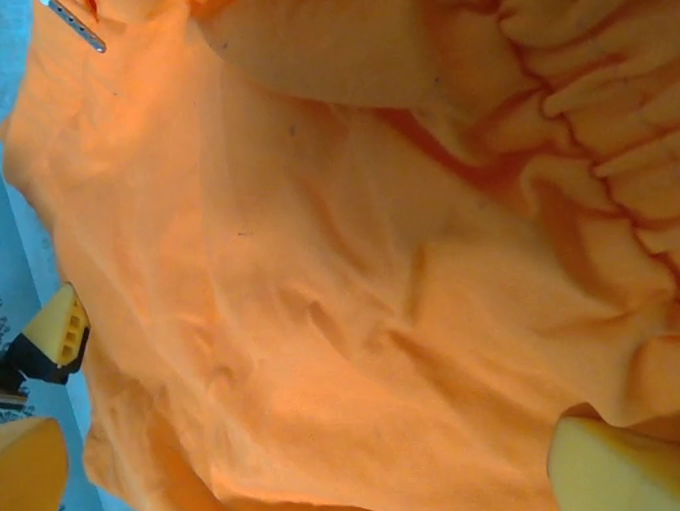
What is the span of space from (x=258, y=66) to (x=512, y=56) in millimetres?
57

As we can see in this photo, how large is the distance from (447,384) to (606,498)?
1.43 inches

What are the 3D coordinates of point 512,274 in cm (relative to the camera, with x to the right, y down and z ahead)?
(3.0, 0.3, 9.3)

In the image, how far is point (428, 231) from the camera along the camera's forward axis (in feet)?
0.34

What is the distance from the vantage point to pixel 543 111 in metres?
0.09

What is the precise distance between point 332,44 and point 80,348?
39.1 cm

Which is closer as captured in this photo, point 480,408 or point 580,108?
point 580,108

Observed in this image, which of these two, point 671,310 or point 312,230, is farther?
point 312,230

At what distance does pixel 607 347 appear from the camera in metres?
0.09

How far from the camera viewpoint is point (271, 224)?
132 millimetres

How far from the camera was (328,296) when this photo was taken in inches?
4.96

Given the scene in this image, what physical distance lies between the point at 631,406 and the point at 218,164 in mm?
110

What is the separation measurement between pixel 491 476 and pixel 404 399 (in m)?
0.02

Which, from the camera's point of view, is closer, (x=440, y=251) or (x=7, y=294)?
(x=440, y=251)

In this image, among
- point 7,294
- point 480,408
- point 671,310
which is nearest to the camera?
point 671,310

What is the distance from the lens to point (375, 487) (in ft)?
0.47

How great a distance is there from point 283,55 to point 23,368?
406 mm

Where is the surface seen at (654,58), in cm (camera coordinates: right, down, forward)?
(4.3, -2.7, 7.4)

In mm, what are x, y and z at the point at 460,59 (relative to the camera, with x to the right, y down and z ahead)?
(21, -33, 90)

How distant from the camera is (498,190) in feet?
0.31

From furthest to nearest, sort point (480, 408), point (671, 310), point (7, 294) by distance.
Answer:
point (7, 294) > point (480, 408) > point (671, 310)

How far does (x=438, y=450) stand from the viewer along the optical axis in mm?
122

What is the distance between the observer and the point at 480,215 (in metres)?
0.09
